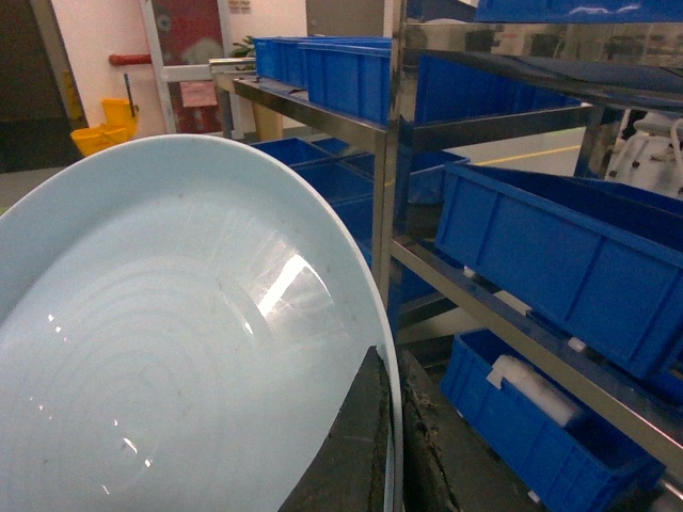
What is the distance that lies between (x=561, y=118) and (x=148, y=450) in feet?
4.285

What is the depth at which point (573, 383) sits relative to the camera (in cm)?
59.2

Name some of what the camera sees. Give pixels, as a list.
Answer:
- blue tray (339, 184)

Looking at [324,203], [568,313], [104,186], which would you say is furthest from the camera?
[568,313]

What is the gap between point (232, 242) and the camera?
133mm

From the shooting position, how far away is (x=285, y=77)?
1.766 meters

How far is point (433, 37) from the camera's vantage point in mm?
707

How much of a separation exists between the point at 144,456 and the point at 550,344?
63.4 centimetres

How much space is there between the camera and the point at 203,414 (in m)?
0.117

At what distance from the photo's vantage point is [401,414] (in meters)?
0.084

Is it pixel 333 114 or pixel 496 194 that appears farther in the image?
pixel 333 114

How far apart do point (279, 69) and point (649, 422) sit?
1780 mm

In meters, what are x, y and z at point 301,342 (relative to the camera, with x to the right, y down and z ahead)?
(-0.013, 0.021, 0.117)

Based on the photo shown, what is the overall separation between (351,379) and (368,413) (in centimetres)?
3.1

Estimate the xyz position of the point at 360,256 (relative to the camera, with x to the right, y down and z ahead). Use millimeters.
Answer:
(3, -2, 97)

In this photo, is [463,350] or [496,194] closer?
[496,194]

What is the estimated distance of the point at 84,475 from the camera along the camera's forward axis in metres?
0.120

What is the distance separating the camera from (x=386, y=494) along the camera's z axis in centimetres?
8.5
